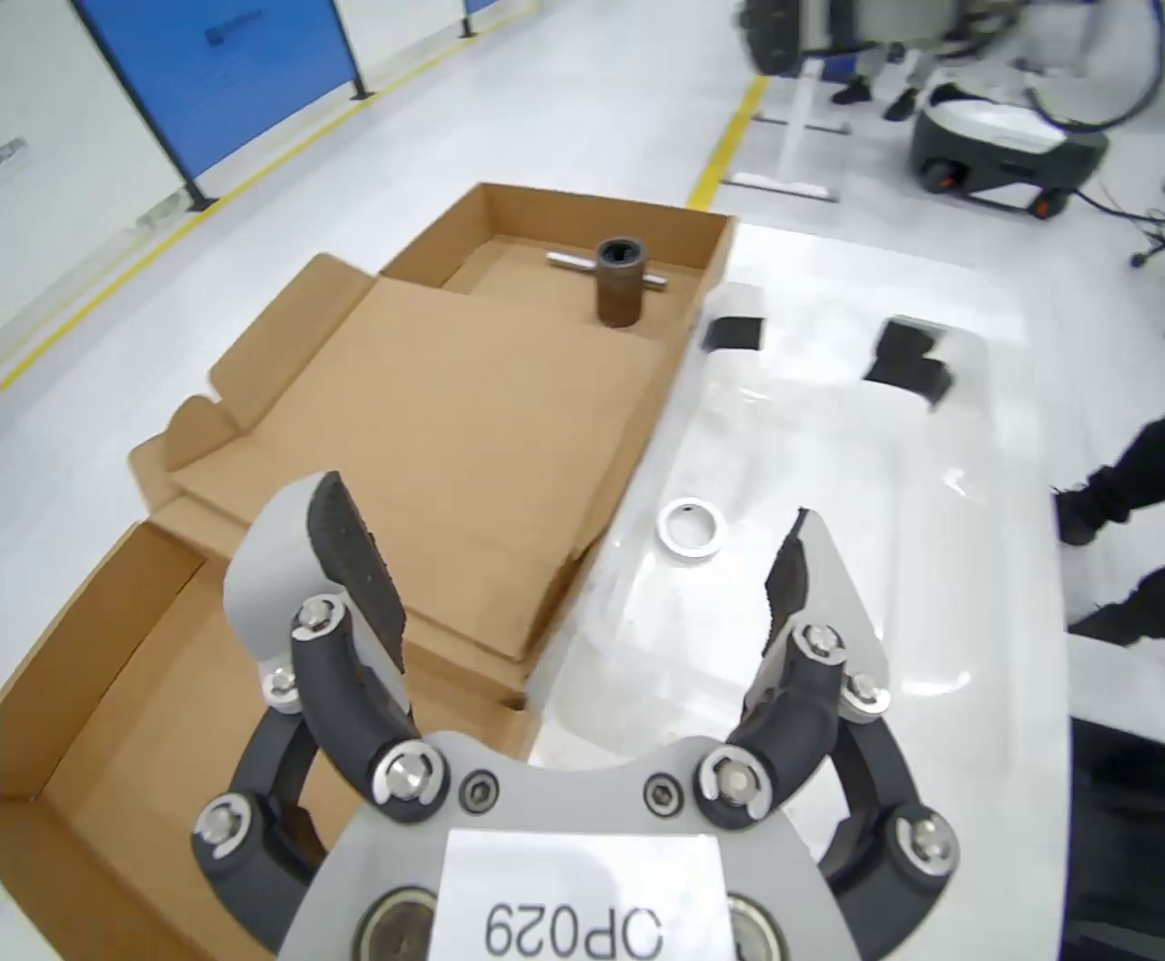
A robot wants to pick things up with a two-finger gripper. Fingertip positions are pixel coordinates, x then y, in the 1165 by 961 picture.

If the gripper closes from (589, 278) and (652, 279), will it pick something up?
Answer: Yes

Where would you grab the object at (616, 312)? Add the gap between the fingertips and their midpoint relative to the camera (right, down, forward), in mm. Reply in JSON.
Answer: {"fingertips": [[586, 278], [653, 278]], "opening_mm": 69, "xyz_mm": [57, -216, 444]}

